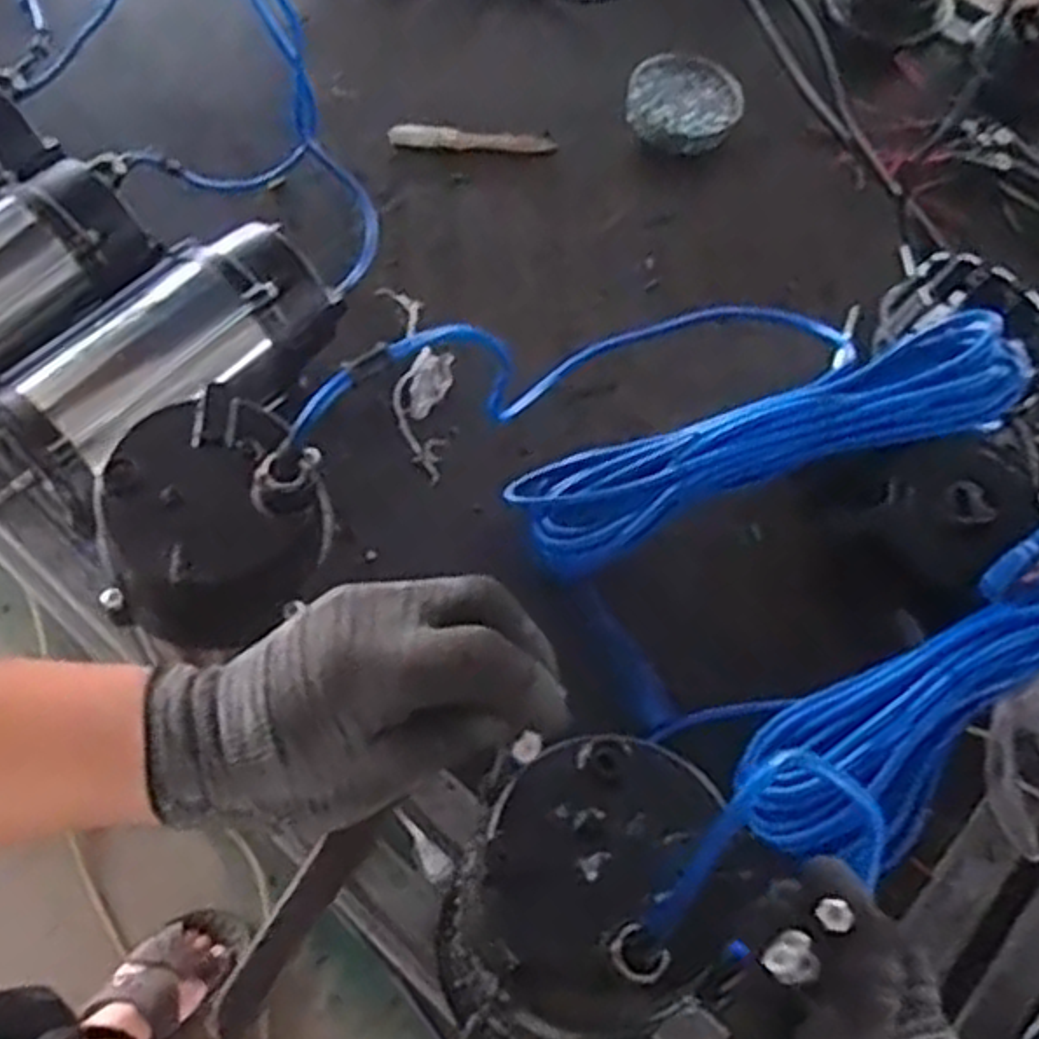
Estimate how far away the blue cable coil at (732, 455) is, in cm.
77.6
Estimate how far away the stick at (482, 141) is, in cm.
102.4
